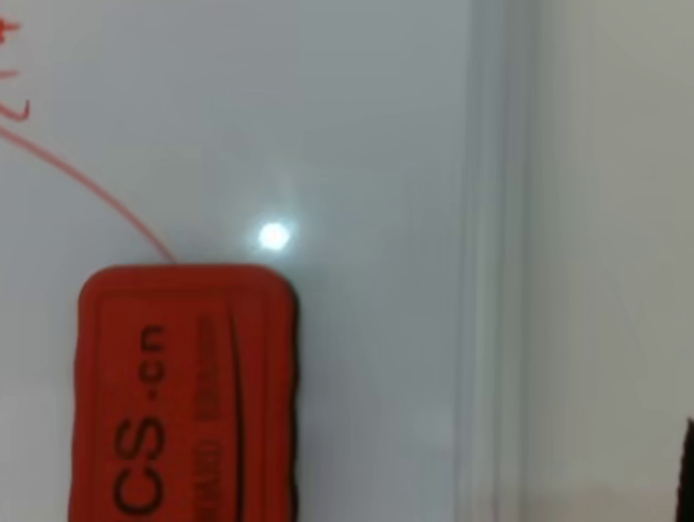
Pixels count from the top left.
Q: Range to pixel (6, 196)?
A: 0.266 m
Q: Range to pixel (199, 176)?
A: 0.267 m
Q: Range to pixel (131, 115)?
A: 0.269 m
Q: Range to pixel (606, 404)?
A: 0.264 m
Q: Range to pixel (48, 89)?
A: 0.269 m
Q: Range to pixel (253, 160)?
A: 0.267 m
